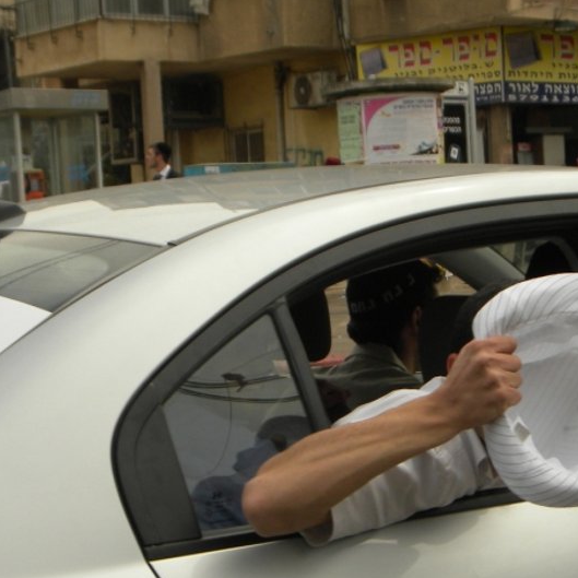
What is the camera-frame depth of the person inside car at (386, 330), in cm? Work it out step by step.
Edge pixels: (439, 266), (331, 420)
Physical span parallel to the image plane ≈ 38.9 cm
Span in the image = √((439 - 331)² + (420 - 266)²) = 188 px
Focal length ≈ 1390 px
Distance from the camera = focal length × physical span / span in the image = 1390 × 38.9 / 188 = 287.6 cm
